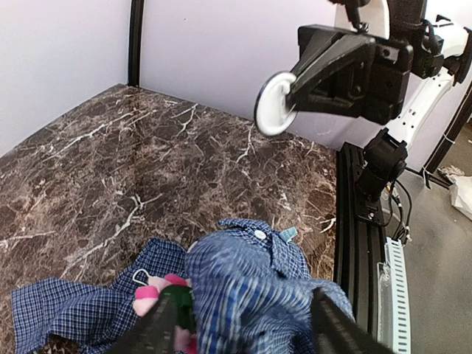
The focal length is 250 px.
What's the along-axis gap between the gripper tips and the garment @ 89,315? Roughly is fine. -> About 8 cm.
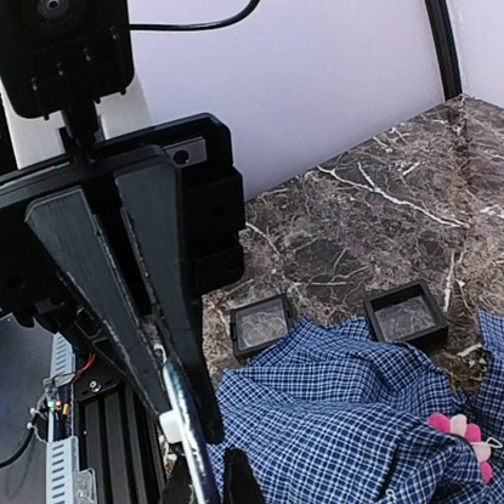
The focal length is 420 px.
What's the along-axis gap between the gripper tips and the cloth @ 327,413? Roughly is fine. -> About 11 cm.
